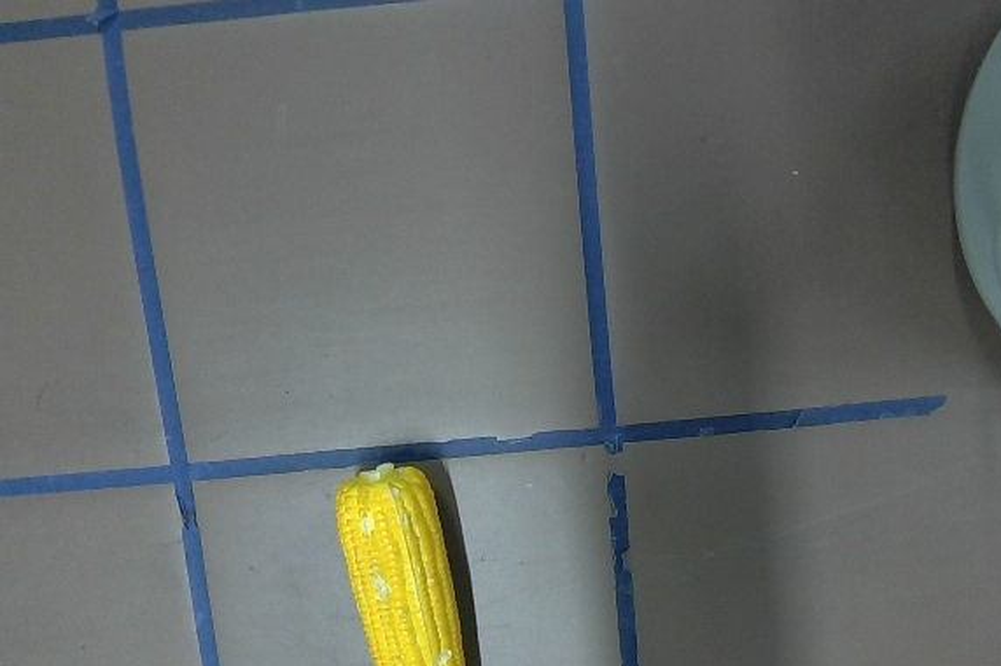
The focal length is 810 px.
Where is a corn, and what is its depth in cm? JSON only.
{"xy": [391, 534], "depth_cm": 40.9}
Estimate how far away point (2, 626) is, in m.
0.466
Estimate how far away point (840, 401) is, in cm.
44.6
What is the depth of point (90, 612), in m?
0.465
